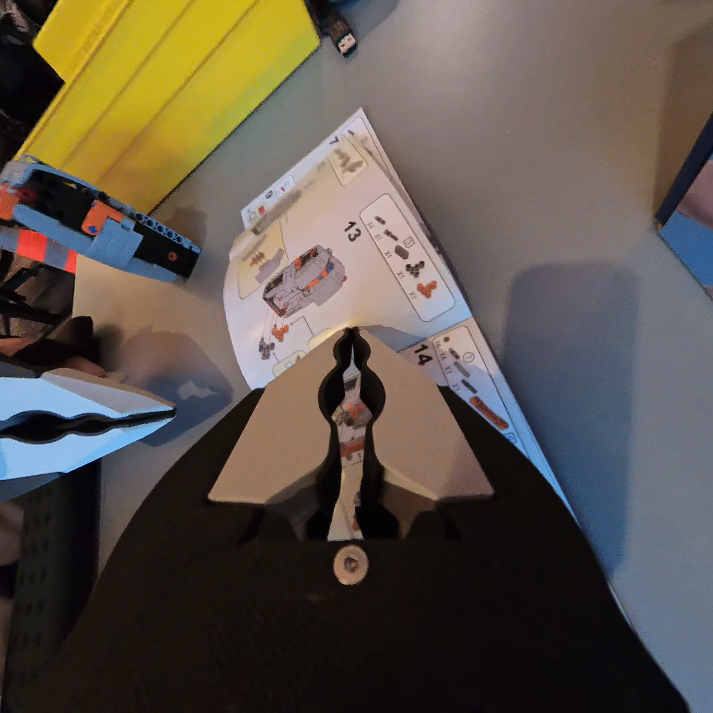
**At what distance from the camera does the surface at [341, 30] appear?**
9 inches.

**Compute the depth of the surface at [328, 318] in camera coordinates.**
Its depth is about 6 inches.

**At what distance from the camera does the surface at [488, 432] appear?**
Looks like 3 inches.

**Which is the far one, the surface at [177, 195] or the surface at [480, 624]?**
The surface at [177, 195], it's more distant.

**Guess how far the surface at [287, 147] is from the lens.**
It's roughly 10 inches from the lens.

